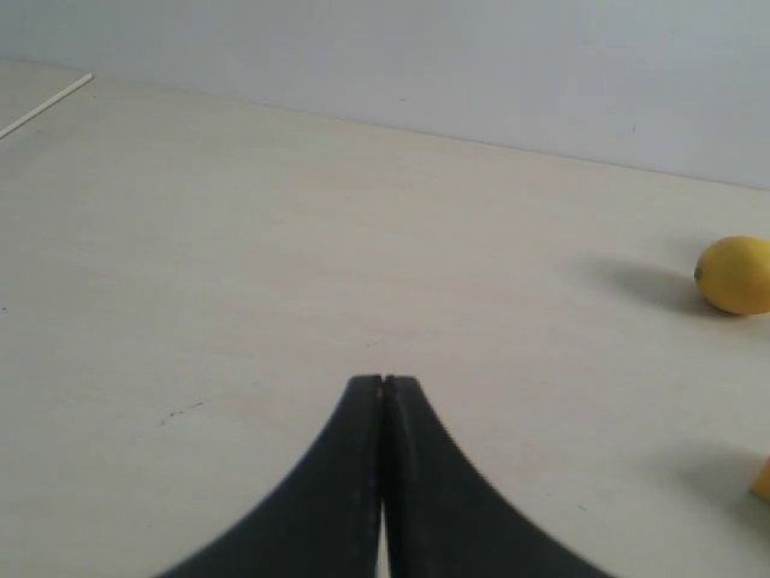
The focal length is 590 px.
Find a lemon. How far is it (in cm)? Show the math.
Location: (734, 267)
Endpoints: (732, 236), (732, 312)
Size in pixels = 312 - 236 = 76 px
Real size ~ 5.7 cm
Distance from the camera = focal length * real size / size in pixels = 590 * 5.7 / 76 = 44.2 cm
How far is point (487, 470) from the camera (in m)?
0.32
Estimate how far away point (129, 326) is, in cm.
36.7
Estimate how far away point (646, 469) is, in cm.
33.3
